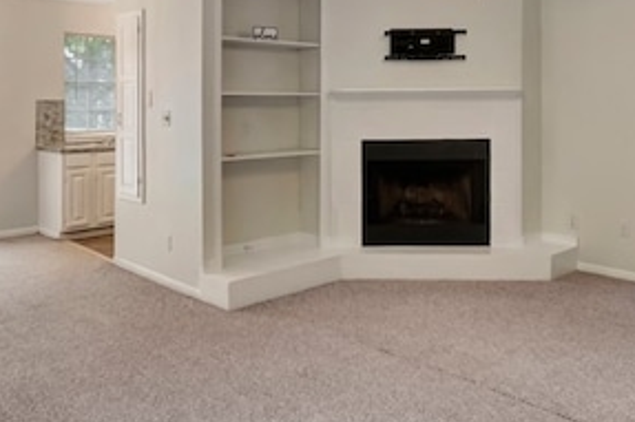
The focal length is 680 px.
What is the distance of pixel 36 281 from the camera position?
580 centimetres

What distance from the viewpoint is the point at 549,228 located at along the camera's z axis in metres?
6.10

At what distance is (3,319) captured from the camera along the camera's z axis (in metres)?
4.81

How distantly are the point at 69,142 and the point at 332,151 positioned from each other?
145 inches

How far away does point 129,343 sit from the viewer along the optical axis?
432 centimetres

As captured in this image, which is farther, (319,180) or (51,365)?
(319,180)

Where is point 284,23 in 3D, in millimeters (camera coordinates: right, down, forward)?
(-293, -1688, 5972)

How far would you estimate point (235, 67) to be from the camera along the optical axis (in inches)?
221

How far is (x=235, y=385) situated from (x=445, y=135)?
122 inches

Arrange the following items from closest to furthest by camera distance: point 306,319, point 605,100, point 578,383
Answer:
point 578,383 < point 306,319 < point 605,100

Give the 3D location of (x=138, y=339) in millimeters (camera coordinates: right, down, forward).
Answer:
(-1127, 797, 4403)

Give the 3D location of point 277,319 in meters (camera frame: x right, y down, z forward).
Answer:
(-0.27, 0.73, 4.76)

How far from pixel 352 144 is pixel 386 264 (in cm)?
106

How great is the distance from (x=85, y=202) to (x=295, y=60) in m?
3.16

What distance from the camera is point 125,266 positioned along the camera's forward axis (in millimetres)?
6181

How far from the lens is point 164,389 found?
11.9 feet

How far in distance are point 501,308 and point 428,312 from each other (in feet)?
1.78

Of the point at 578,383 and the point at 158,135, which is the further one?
the point at 158,135

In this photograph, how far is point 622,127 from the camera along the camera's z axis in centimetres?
553

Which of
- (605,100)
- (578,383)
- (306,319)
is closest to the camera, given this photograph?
(578,383)

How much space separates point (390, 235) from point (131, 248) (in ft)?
7.50

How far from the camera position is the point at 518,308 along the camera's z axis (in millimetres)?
4906
